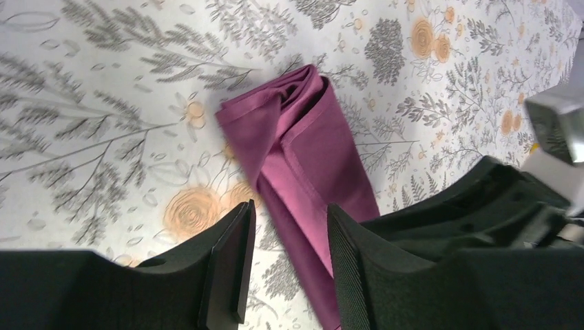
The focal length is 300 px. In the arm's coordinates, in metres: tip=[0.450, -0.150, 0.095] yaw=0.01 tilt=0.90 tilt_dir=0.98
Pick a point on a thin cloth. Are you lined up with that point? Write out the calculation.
Thin cloth: at (282, 123)
Spot straight below the gripper: (225, 178)
Error right in the image: about 0.032 m
Error up in the image: about 0.039 m
Image right, in the arm's axes = (cos(yaw), sin(yaw)) = (cos(0.01), sin(0.01)) = (1.000, 0.010)
Image up, in the arm's axes = (-sin(yaw), cos(yaw)) = (-0.010, 1.000)
Move = error right * image right + error up * image up = 0.032 * (1.000, 0.010) + 0.039 * (-0.010, 1.000) = (0.032, 0.039) m
Target = tip + move = (0.450, -0.150) + (0.032, 0.039) = (0.482, -0.111) m
Distance to move = sqrt(0.032^2 + 0.039^2) = 0.050 m
Lined up (within 0.02 m)? 0.050 >= 0.02, so no
